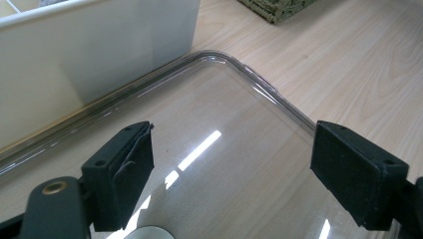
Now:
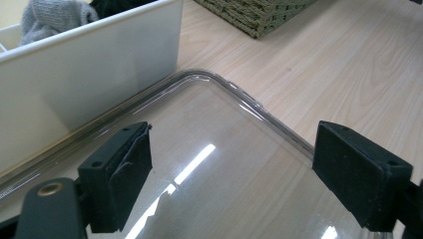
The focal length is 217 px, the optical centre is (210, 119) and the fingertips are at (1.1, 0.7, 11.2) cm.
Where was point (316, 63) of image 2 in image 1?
[334, 52]
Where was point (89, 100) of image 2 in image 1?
[104, 73]
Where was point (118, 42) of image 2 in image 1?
[136, 14]
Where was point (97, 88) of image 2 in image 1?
[112, 61]
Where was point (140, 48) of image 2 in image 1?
[158, 22]
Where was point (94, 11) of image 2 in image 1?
out of view
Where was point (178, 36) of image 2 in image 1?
[196, 13]
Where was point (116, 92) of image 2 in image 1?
[131, 67]
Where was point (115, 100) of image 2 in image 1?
[129, 76]
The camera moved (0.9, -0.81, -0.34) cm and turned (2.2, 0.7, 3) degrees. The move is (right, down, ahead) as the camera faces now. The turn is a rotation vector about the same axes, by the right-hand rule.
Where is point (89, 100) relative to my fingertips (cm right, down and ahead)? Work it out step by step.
In image 1: (104, 73)
Lens distortion: small
Corrected for the turn = (104, 73) rotated by (-2.2, -0.7, -3) degrees = (99, 87)
Shift in y = 87 - 100 = -13 px
Pixels from centre = 87 - 119 = -32 px
Depth = (focal length * move down - pixels from centre * move ahead) / shift = (217 * (-0.81) - (-32) * (-0.34)) / (-13) = (-175.77 - 10.88) / (-13) = -186.65 / (-13) = 14.4 cm
Right of the camera = (x - centre x) * depth / focal length = (89 - 210) * 14.4 / 217 = -8.0 cm
Down from the camera = (y - centre y) * depth / focal length = (100 - 119) * 14.4 / 217 = -1.3 cm
Offset = (right, down, depth) - fingertips = (-8.0, -1.3, 14.4) - (1.1, 0.7, 11.2) = (-9.1, -2.0, 3.2) cm
Between the fingers? no
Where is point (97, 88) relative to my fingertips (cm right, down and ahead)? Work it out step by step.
In image 1: (112, 61)
Lens distortion: small
Corrected for the turn = (112, 61) rotated by (-2.2, -0.7, -3) degrees = (107, 75)
Shift in y = 75 - 88 = -13 px
Pixels from centre = 75 - 119 = -44 px
Depth = (focal length * move down - pixels from centre * move ahead) / shift = (217 * (-0.81) - (-44) * (-0.34)) / (-13) = (-175.77 - 14.96) / (-13) = -190.73 / (-13) = 14.7 cm
Right of the camera = (x - centre x) * depth / focal length = (97 - 210) * 14.7 / 217 = -7.7 cm
Down from the camera = (y - centre y) * depth / focal length = (88 - 119) * 14.7 / 217 = -2.1 cm
Offset = (right, down, depth) - fingertips = (-7.7, -2.1, 14.7) - (1.1, 0.7, 11.2) = (-8.8, -2.8, 3.5) cm
Between the fingers? no
